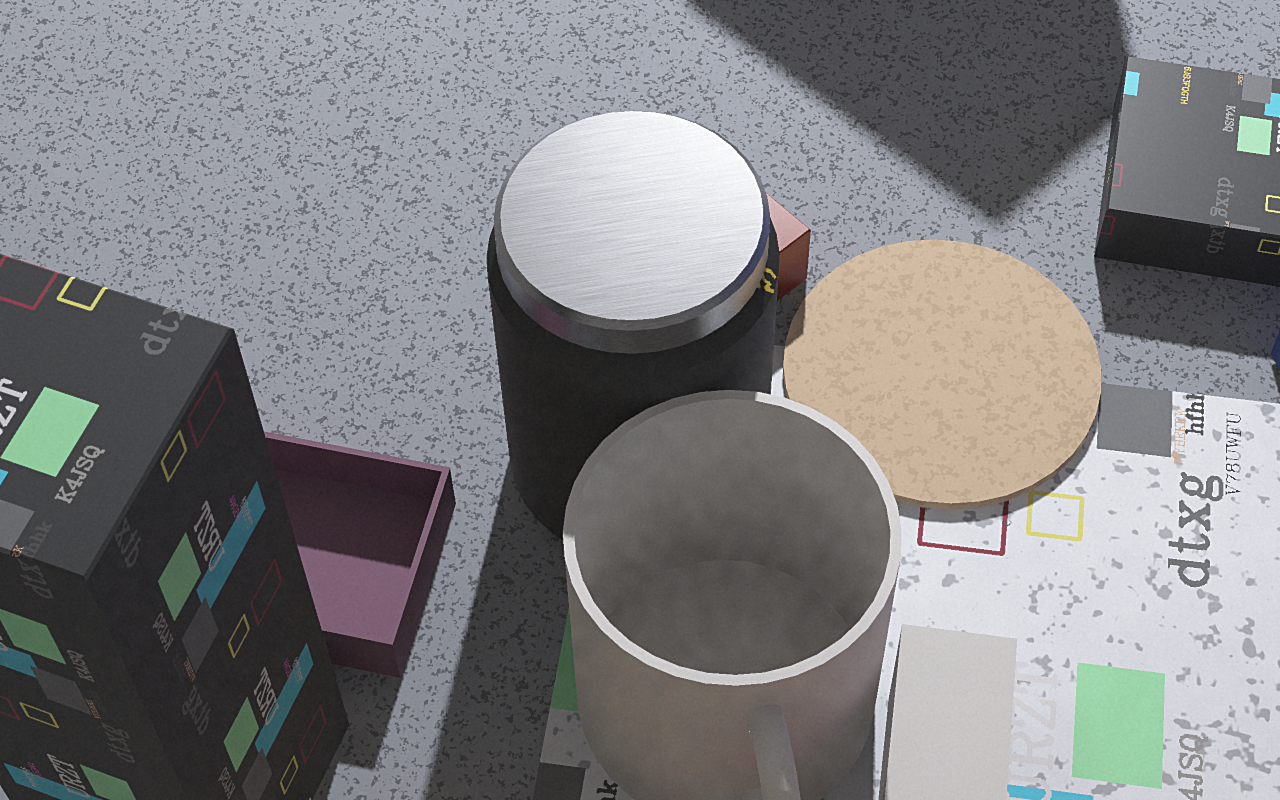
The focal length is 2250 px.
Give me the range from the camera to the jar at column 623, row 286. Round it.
61 centimeters
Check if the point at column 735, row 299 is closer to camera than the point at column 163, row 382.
no
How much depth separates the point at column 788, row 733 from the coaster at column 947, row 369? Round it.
13 centimeters
